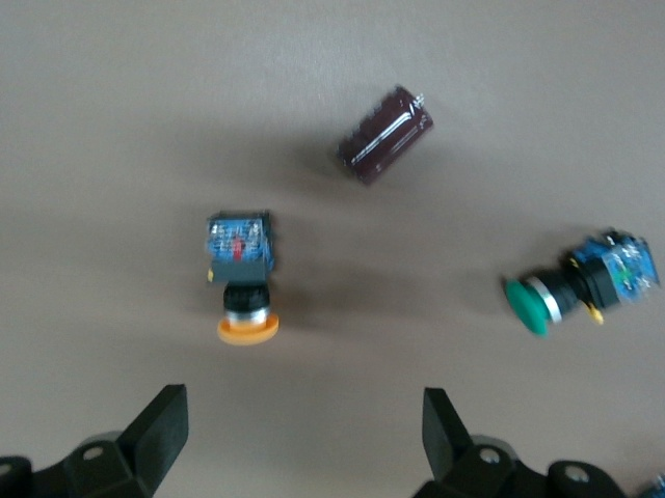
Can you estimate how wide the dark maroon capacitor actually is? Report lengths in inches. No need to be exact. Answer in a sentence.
The width of the dark maroon capacitor is 1 inch.
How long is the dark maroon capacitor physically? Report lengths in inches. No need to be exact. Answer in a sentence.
End to end, the dark maroon capacitor spans about 2 inches.
